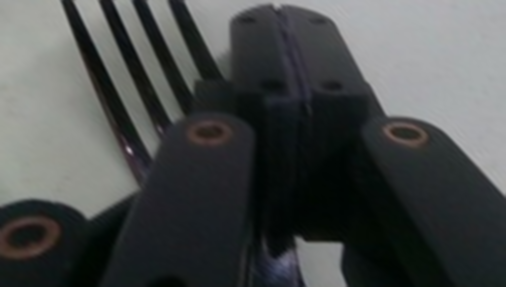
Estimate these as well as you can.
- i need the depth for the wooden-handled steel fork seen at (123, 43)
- approximately 9.7 centimetres
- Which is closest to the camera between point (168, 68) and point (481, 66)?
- point (168, 68)
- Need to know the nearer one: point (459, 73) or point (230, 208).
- point (230, 208)
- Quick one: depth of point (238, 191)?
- approximately 6.8 centimetres
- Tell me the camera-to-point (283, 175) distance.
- approximately 8.6 centimetres
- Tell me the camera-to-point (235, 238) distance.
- approximately 6.1 centimetres
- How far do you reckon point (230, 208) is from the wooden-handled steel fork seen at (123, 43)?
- approximately 4.6 centimetres
